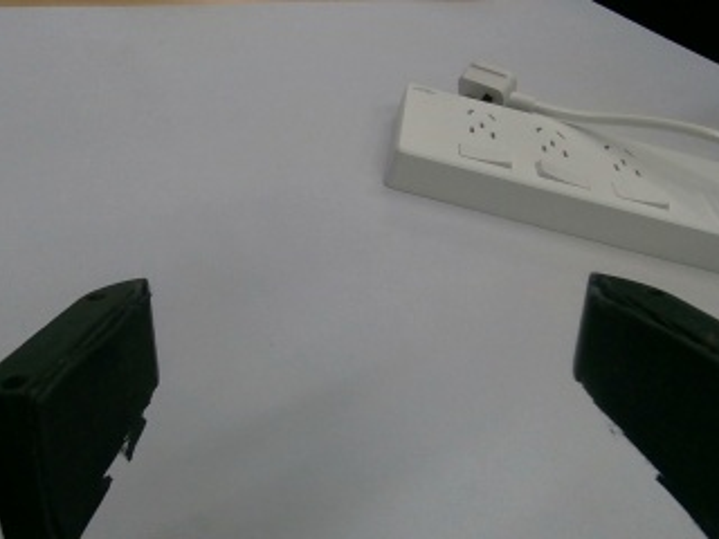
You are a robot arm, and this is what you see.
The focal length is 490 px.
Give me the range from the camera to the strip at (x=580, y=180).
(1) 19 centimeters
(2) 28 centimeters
(2) 28 centimeters
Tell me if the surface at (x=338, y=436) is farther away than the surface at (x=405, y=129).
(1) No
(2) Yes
(1) No
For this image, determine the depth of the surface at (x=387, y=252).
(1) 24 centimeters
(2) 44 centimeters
(1) 24 centimeters
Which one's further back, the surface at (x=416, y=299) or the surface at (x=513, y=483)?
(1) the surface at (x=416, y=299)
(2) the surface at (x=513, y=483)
(1) the surface at (x=416, y=299)
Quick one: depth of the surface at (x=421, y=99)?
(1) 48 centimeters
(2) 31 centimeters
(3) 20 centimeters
(2) 31 centimeters
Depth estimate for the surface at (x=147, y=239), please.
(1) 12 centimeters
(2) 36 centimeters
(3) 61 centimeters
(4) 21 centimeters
(4) 21 centimeters
